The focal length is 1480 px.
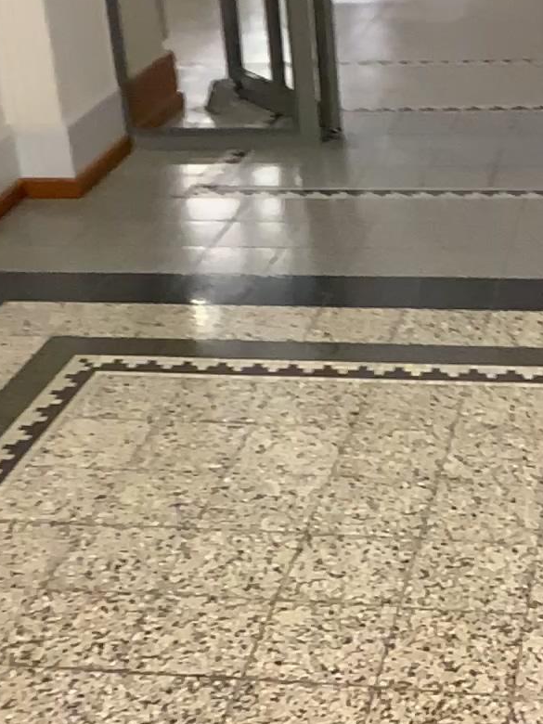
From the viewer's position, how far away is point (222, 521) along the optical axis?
2.64 metres

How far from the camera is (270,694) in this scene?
2181 millimetres

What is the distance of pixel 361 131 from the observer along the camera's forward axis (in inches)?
184

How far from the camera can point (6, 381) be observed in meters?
3.26

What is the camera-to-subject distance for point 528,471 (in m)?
2.70

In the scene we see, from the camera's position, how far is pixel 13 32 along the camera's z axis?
431 cm

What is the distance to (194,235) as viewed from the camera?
4009mm

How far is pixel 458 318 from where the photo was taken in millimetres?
3348
